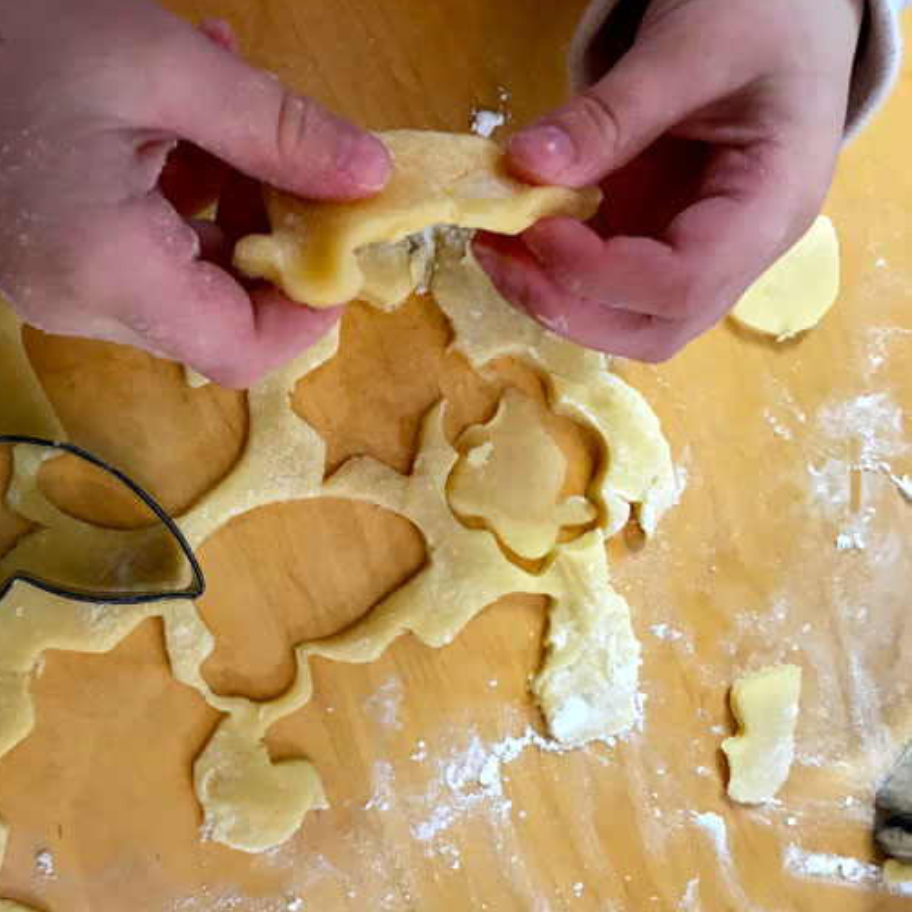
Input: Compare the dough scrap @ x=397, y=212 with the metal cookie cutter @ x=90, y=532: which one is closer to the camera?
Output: Going with the dough scrap.
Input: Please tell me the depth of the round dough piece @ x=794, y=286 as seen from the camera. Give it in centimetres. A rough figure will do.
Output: 40cm from the camera.
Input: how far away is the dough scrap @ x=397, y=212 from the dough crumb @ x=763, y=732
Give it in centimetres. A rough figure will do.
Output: Somewhere around 19cm.
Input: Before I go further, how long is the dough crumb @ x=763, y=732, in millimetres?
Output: I'd say 36mm.
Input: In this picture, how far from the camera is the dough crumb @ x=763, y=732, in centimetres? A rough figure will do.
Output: 41cm.
